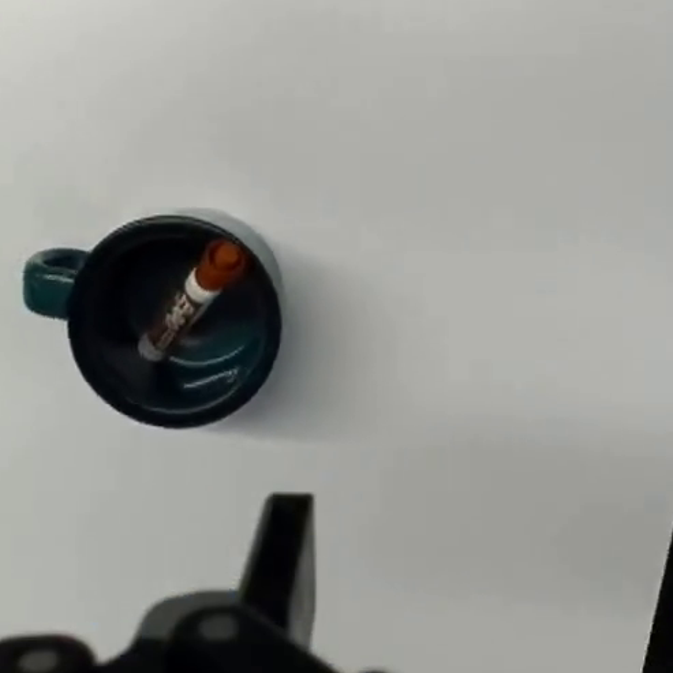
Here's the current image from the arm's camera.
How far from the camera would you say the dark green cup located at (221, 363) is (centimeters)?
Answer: 55.8 cm
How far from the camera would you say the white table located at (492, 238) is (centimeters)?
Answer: 57.6 cm
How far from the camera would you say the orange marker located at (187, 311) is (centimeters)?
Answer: 50.2 cm
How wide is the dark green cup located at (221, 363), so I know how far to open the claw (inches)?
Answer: 4.3 in
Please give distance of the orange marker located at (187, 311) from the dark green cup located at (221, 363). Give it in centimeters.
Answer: 6.2 cm
